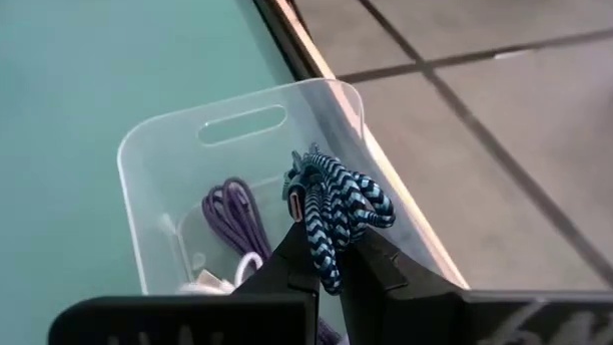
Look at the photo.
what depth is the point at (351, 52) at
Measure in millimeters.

~1785mm

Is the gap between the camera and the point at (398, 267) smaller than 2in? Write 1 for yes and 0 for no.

0

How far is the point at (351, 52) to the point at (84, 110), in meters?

~1.69m

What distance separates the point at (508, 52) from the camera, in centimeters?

~193cm

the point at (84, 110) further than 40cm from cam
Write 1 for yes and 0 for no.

0

